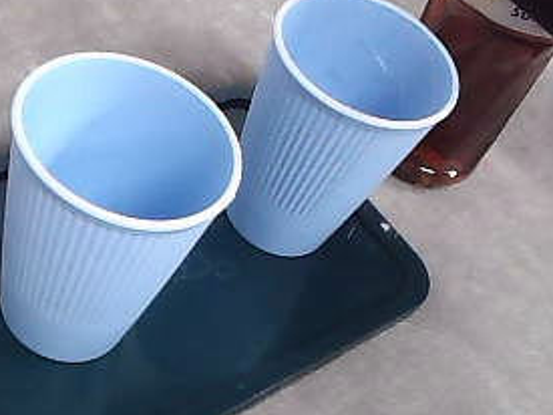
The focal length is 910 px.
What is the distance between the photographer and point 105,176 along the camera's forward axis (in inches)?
14.57

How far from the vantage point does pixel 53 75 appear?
1.062ft

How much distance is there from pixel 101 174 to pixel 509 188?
28.5 centimetres

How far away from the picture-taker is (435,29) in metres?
0.479

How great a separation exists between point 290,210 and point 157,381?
0.103 m

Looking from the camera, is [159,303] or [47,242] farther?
[159,303]

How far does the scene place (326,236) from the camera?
457mm

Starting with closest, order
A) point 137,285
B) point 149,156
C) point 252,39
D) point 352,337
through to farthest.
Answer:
point 137,285 → point 149,156 → point 352,337 → point 252,39

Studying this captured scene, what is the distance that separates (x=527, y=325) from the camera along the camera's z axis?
1.631 ft

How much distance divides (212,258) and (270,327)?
0.044m

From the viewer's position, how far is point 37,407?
1.162ft

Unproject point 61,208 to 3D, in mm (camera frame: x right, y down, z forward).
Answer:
(-70, 0, 293)

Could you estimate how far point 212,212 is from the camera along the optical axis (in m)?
0.311

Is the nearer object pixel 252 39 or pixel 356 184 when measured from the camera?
pixel 356 184

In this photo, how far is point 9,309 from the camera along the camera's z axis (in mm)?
363

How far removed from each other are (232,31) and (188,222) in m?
0.285

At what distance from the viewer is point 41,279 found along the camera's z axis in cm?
32.8

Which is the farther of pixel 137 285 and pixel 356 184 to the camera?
pixel 356 184

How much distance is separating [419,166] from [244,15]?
14.9 cm

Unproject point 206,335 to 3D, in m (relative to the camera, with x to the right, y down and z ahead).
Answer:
(-0.031, 0.058, 0.410)

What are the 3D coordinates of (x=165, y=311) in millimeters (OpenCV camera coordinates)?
(-50, 47, 409)

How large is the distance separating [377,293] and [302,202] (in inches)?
2.92

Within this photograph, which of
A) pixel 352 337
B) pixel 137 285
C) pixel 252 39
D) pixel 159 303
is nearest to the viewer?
pixel 137 285
